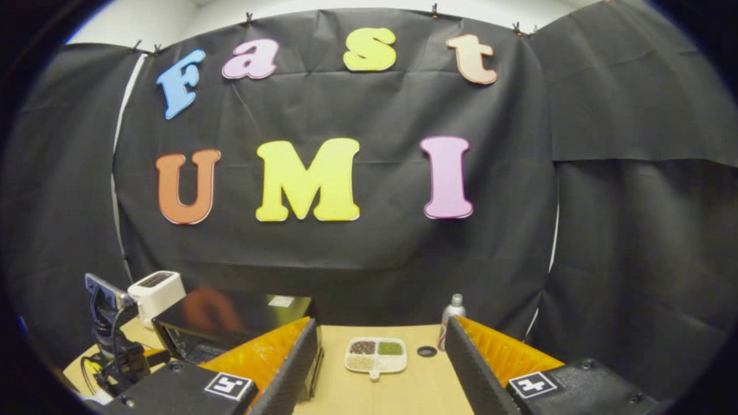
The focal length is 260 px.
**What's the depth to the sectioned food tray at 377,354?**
0.538 meters

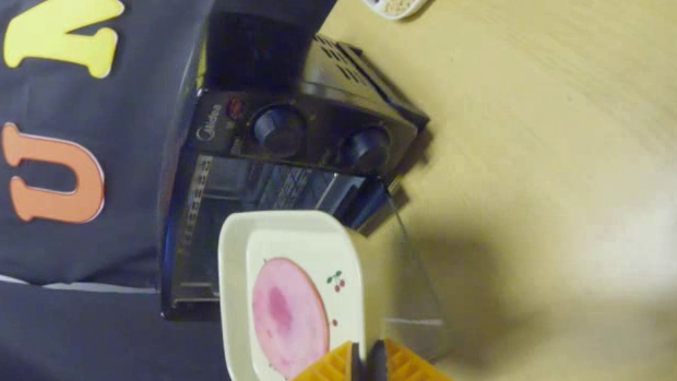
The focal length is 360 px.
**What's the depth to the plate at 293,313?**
0.183 meters

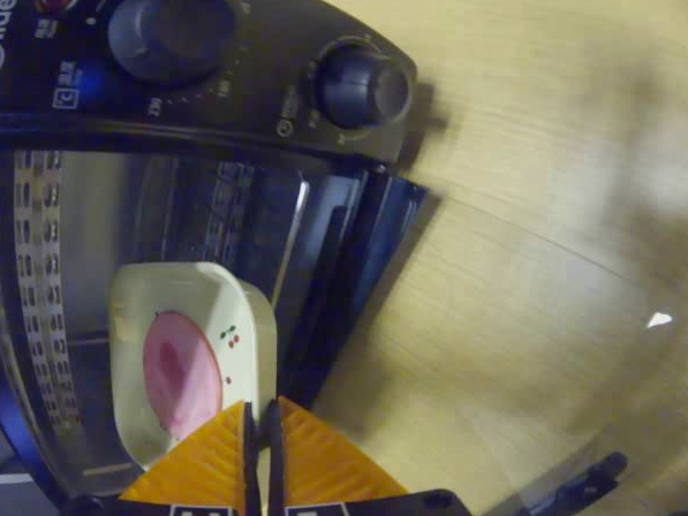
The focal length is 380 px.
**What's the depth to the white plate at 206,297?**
0.158 meters

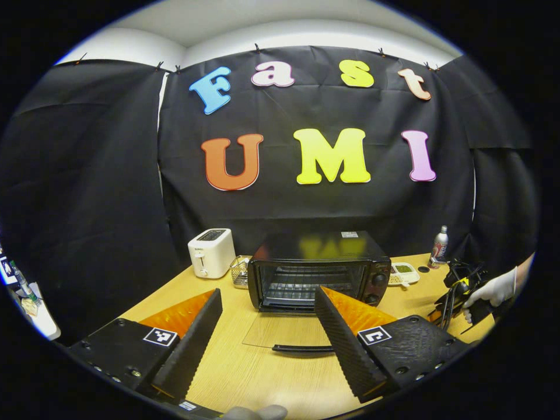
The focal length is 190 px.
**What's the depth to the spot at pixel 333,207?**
0.766 meters

